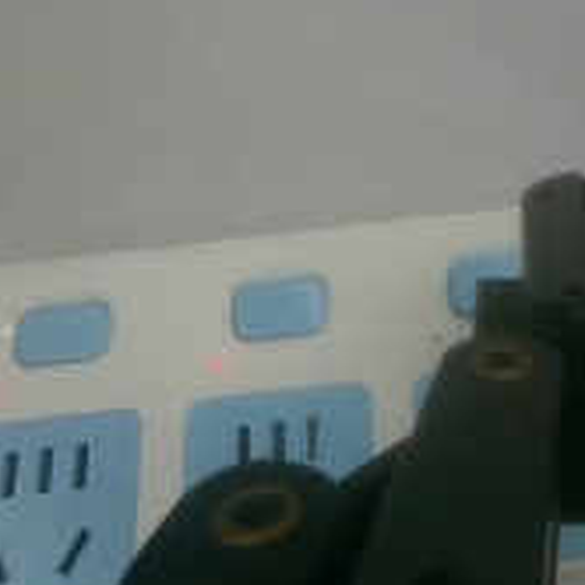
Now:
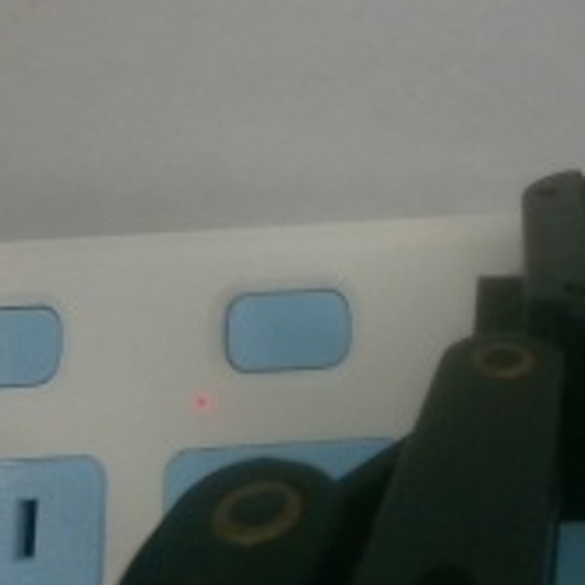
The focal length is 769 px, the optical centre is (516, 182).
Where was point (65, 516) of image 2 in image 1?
[110, 455]
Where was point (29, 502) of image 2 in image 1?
[83, 446]
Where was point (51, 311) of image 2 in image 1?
[102, 305]
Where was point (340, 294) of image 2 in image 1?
[319, 280]
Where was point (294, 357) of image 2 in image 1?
[285, 328]
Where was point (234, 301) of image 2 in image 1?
[240, 289]
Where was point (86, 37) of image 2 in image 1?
[127, 125]
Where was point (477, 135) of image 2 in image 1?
[430, 181]
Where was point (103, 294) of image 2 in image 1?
[143, 290]
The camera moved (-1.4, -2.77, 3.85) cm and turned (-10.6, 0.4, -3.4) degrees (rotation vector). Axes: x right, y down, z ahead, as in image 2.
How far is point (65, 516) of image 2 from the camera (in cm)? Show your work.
Same point in image 1: (110, 455)
Lens distortion: small
Without the rotation = (110, 455) rotated by (10.6, -0.4, 3.4) degrees = (110, 281)
Parallax in y = 281 - 516 = -235 px
Pixels from centre = 281 - 182 = 99 px
Depth = (focal length · move down - pixels from centre · move ahead) / parallax = (769 · (-2.77) - 99 · 3.85) / (-235) = (-2130.13 - 381.15) / (-235) = -2511.28 / (-235) = 10.7 cm
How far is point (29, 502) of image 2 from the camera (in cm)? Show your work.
Same point in image 1: (83, 446)
Lens distortion: small
Without the rotation = (83, 446) rotated by (10.6, -0.4, 3.4) degrees = (84, 271)
Parallax in y = 271 - 502 = -231 px
Pixels from centre = 271 - 182 = 89 px
Depth = (focal length · move down - pixels from centre · move ahead) / parallax = (769 · (-2.77) - 89 · 3.85) / (-231) = (-2130.13 - 342.65) / (-231) = -2472.78 / (-231) = 10.7 cm
